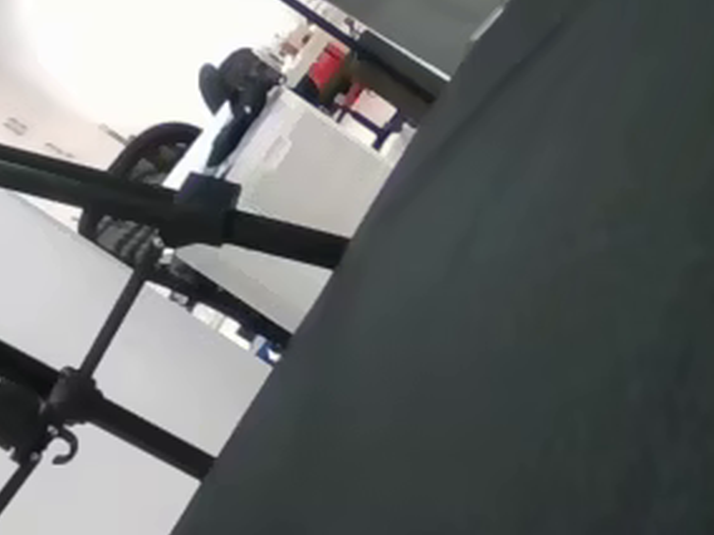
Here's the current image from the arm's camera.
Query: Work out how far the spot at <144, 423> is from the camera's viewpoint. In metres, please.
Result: 1.024 m.
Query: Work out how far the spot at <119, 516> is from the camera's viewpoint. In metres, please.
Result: 2.296 m.
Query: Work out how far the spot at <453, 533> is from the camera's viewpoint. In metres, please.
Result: 0.318 m.
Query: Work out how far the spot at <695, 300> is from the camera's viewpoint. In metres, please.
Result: 0.272 m.
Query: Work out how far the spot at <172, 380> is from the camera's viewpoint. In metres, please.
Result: 2.670 m.
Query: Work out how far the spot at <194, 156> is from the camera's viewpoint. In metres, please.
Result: 2.921 m.
